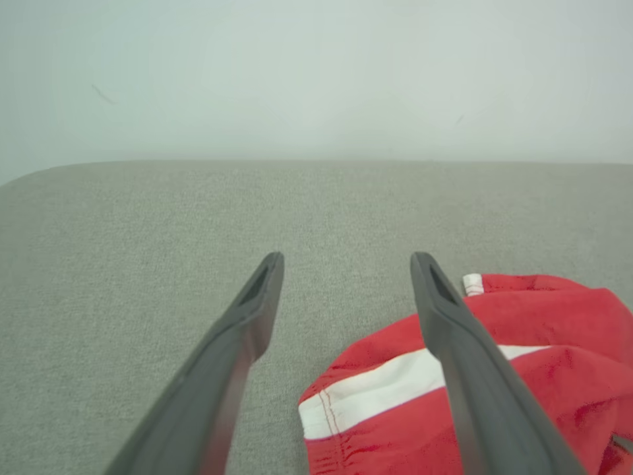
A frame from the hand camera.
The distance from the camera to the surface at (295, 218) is 31 centimetres.
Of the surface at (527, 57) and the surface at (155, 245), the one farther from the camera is the surface at (527, 57).
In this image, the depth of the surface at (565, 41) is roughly 45 centimetres.
